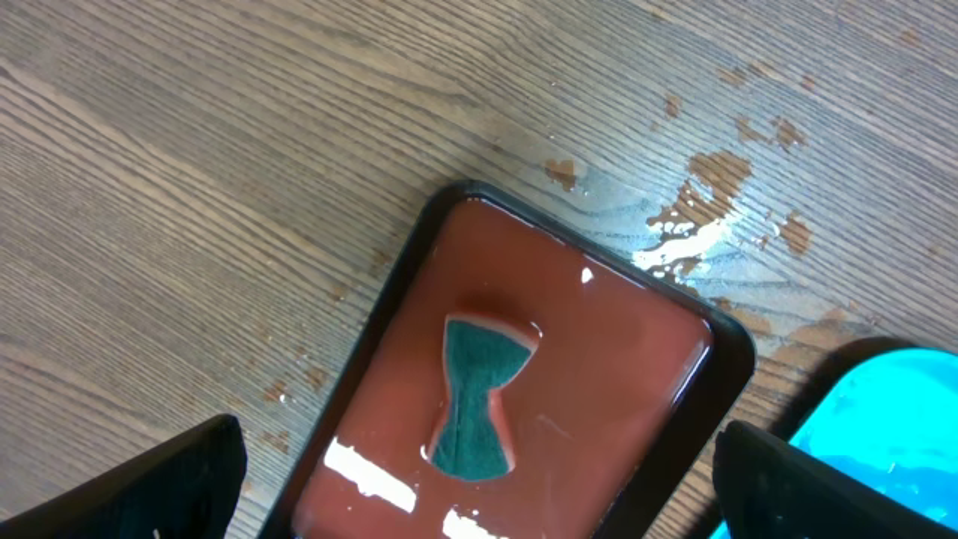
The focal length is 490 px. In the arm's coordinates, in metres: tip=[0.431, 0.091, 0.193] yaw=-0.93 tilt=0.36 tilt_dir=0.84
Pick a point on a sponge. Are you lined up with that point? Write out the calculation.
Sponge: pixel (490, 345)
Going straight down, the gripper lands at: (503, 295)
Offset right in the picture ~ -0.006 m
Offset up in the picture ~ -0.023 m
Picture right, in the arm's axes = (cos(yaw), sin(yaw)) = (cos(-0.93), sin(-0.93)) = (0.598, -0.802)
Picture up, in the arm's axes = (-sin(yaw), cos(yaw)) = (0.802, 0.598)
Move = offset right * picture right + offset up * picture up = -0.006 * (0.598, -0.802) + (-0.023) * (0.802, 0.598) = (-0.022, -0.009) m
New position = tip + move = (0.431, 0.091) + (-0.022, -0.009) = (0.409, 0.082) m
Distance to move = sqrt((-0.022)**2 + (-0.009)**2) = 0.024 m
Lined up (within 0.02 m)? 0.024 >= 0.02, so no
